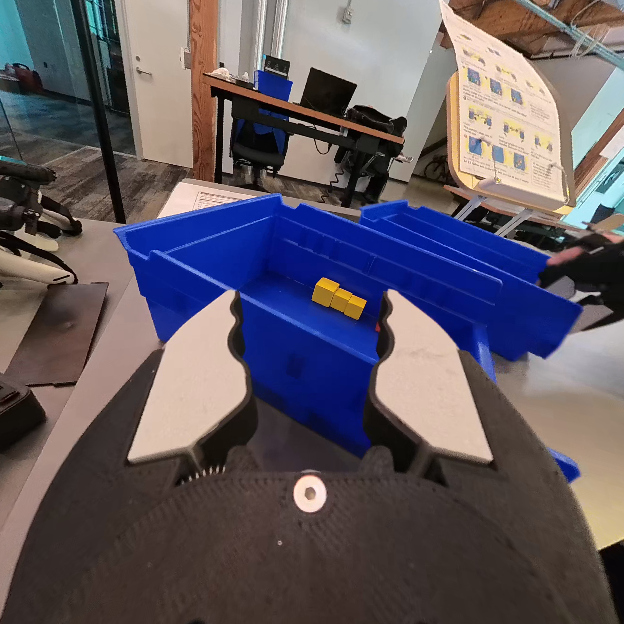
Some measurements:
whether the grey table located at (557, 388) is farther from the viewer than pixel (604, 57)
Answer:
no
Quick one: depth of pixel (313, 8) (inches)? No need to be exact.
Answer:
The camera is 130 inches from pixel (313, 8).
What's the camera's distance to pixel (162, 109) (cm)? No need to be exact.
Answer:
About 314 centimeters from the camera.
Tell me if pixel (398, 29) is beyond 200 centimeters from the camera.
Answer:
yes
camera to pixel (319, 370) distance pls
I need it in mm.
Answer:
Pixel (319, 370) sits about 158 millimeters away.
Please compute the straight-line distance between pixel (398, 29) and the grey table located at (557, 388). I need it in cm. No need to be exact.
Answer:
They're about 525 centimeters apart.
